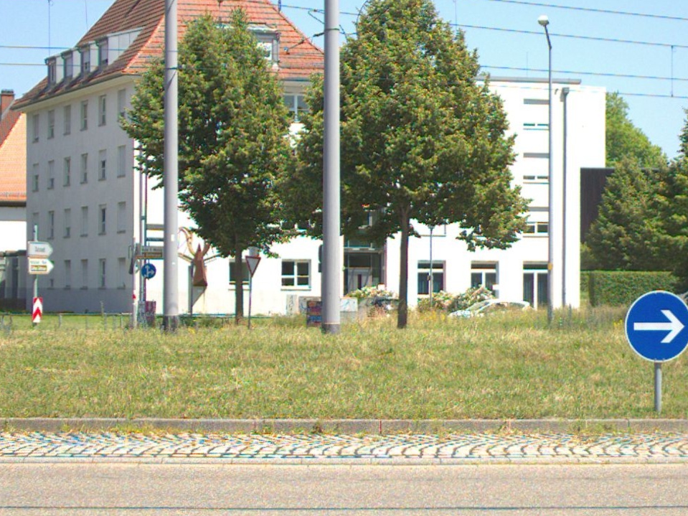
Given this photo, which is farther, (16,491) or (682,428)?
(682,428)

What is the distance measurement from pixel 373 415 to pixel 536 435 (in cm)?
143

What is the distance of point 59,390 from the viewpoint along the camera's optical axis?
73.0ft

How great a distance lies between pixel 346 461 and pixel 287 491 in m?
2.24

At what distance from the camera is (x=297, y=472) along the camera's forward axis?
55.4ft

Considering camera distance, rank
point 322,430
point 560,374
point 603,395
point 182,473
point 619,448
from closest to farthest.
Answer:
point 182,473, point 619,448, point 322,430, point 603,395, point 560,374

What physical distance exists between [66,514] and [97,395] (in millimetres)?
6841

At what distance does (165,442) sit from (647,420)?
405 cm

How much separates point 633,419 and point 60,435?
4793 mm

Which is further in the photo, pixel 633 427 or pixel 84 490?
pixel 633 427

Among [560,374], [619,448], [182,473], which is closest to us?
[182,473]

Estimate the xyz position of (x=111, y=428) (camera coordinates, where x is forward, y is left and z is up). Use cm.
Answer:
(1963, 185, -135)

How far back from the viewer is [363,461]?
700 inches

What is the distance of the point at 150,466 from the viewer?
1734 cm

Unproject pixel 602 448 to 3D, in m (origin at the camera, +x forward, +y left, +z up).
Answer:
(18.12, -1.91, -1.40)

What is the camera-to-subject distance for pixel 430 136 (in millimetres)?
79762

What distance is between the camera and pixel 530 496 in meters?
15.3

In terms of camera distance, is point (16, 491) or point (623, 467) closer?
point (16, 491)

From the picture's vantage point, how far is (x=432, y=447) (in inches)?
719

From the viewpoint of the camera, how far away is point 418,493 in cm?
1555

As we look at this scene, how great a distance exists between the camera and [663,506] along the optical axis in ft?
48.6

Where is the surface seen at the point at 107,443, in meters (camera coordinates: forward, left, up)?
(18.32, 1.76, -1.37)

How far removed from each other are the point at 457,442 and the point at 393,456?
1.03m
